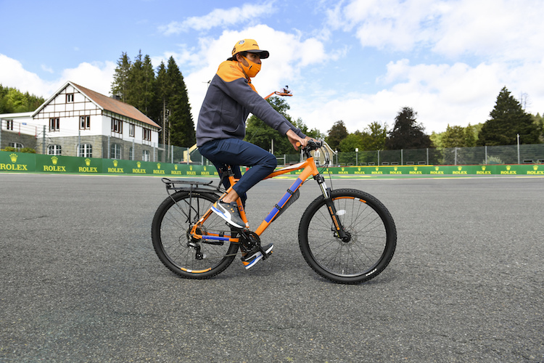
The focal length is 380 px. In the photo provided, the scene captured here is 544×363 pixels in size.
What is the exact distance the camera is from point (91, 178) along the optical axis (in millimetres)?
20031

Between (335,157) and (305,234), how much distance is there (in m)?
1.10

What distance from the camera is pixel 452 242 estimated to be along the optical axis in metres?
4.86

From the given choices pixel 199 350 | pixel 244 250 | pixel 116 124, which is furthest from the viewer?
pixel 116 124

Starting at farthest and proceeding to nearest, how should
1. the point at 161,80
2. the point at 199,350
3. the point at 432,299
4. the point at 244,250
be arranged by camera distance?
the point at 161,80
the point at 244,250
the point at 432,299
the point at 199,350

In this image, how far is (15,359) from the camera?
197cm

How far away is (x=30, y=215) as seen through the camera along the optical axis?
6.52 m

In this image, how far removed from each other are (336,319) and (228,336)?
708 mm

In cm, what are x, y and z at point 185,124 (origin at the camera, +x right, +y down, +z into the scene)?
(-1646, -1081, 7275)

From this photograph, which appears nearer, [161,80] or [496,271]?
[496,271]

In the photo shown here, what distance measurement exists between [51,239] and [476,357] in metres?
4.72

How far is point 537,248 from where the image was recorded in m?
4.46

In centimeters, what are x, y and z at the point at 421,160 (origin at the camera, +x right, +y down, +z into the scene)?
(1738, -248, 4447)

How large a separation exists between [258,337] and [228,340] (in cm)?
17

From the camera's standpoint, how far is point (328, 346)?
2123mm

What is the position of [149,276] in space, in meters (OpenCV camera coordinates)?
(-1.08, 0.84, 3.37)

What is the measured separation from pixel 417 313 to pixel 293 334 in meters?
0.91

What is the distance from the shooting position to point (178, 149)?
38875mm

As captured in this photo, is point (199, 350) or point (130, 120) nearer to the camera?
point (199, 350)

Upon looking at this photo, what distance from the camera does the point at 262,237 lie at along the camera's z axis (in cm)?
512

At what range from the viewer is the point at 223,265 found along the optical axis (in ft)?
11.2

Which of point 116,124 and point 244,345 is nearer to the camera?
point 244,345

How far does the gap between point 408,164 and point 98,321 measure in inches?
1829
